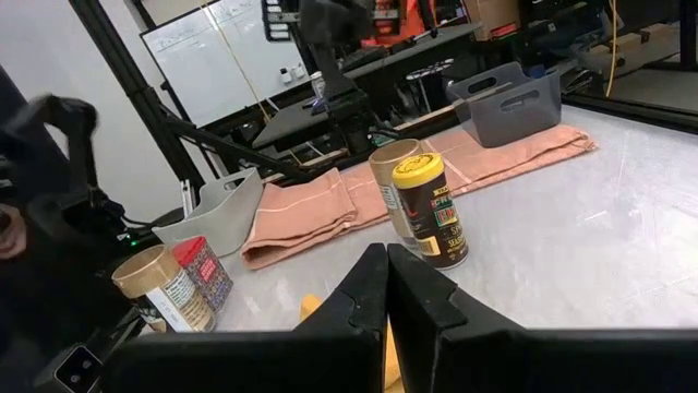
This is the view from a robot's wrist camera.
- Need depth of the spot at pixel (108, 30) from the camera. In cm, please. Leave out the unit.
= 63.3
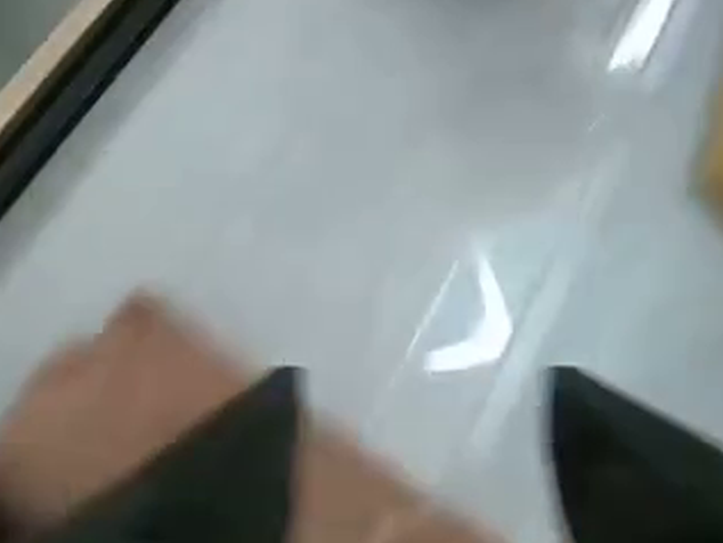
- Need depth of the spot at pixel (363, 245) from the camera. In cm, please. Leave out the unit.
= 38.1
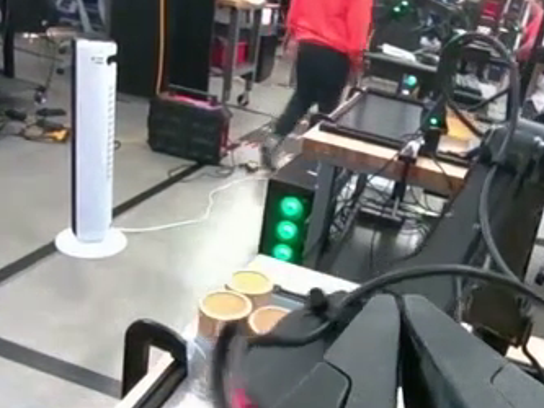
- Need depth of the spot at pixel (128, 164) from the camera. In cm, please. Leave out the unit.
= 367.5
